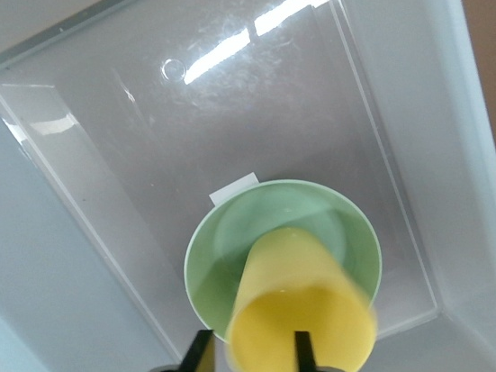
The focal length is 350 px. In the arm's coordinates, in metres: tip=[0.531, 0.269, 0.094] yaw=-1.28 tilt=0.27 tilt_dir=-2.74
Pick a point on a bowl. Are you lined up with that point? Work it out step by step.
Bowl: at (228, 259)
Where the gripper would land: (256, 252)
Gap right in the image ≈ -0.021 m
Gap up in the image ≈ -0.005 m
Image right, in the arm's axes = (cos(yaw), sin(yaw)) = (cos(-1.28), sin(-1.28)) = (0.287, -0.958)
Image up, in the arm's axes = (-sin(yaw), cos(yaw)) = (0.958, 0.287)
Move = gap right × image right + gap up × image up = -0.021 × (0.287, -0.958) + (-0.005) × (0.958, 0.287) = (-0.011, 0.019) m
Goal = tip + move = (0.531, 0.269) + (-0.011, 0.019) = (0.520, 0.288) m
Distance to move = √((-0.011)² + 0.019²) = 0.022 m
Lined up (within 0.02 m)? 0.022 ≥ 0.02, so no
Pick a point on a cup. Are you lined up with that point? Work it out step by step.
Cup: at (300, 304)
Where the gripper would land: (256, 252)
Gap right in the image ≈ 0.029 m
Gap up in the image ≈ -0.028 m
Image right, in the arm's axes = (cos(yaw), sin(yaw)) = (cos(-1.28), sin(-1.28)) = (0.287, -0.958)
Image up, in the arm's axes = (-sin(yaw), cos(yaw)) = (0.958, 0.287)
Move = gap right × image right + gap up × image up = 0.029 × (0.287, -0.958) + (-0.028) × (0.958, 0.287) = (-0.019, -0.036) m
Goal = tip + move = (0.531, 0.269) + (-0.019, -0.036) = (0.512, 0.233) m
Distance to move = √((-0.019)² + (-0.036)²) = 0.041 m
Lined up (within 0.02 m)? 0.041 ≥ 0.02, so no
